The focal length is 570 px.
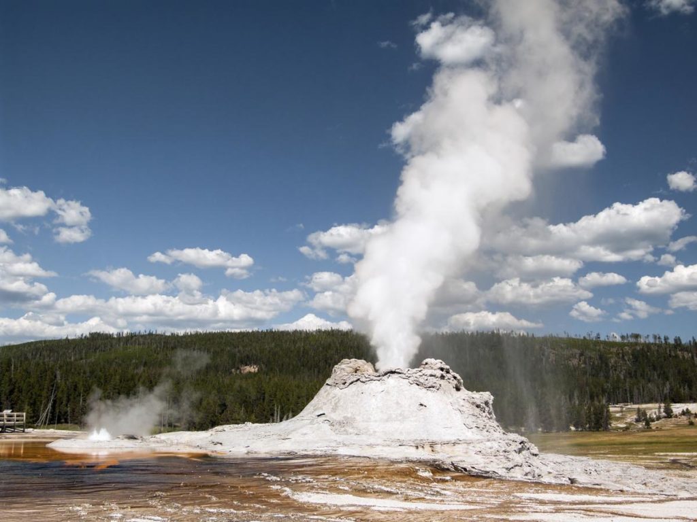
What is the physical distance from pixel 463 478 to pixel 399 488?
198 inches

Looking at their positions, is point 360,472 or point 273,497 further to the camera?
point 360,472

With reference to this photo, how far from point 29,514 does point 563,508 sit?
16451 millimetres

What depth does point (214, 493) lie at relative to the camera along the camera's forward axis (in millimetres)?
20625

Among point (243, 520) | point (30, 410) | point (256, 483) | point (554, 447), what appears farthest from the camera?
point (30, 410)

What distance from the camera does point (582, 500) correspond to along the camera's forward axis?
20797 millimetres

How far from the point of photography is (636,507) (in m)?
19.2

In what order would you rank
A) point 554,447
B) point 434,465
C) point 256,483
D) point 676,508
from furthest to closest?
point 554,447 → point 434,465 → point 256,483 → point 676,508

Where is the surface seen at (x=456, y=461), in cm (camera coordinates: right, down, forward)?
(568, 1058, 2995)

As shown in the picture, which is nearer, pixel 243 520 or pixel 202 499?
pixel 243 520

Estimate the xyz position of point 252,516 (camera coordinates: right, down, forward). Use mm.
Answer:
(-2779, 7448, 16547)

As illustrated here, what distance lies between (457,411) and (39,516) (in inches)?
1031

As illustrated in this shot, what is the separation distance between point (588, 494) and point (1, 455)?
33714mm

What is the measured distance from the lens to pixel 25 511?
54.7 feet

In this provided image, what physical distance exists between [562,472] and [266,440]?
17.8 meters

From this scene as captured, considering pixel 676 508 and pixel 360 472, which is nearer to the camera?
pixel 676 508

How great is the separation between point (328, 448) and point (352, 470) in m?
7.03

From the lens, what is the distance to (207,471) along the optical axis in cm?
2702

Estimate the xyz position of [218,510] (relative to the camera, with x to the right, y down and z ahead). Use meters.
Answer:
(-3.95, 7.63, 17.36)

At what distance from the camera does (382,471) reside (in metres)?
26.8

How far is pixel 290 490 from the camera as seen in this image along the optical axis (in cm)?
2150

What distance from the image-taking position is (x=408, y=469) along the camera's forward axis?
88.9 ft

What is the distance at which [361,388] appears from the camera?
3941 centimetres
